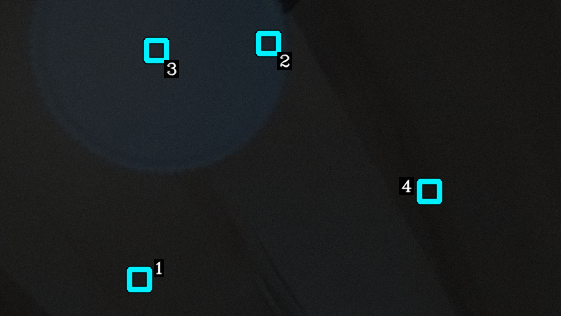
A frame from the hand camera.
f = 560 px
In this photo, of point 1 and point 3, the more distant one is point 1.
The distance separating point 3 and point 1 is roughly ten centimetres.
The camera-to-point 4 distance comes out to sixteen centimetres.
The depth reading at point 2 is six centimetres.
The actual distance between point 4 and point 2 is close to twelve centimetres.
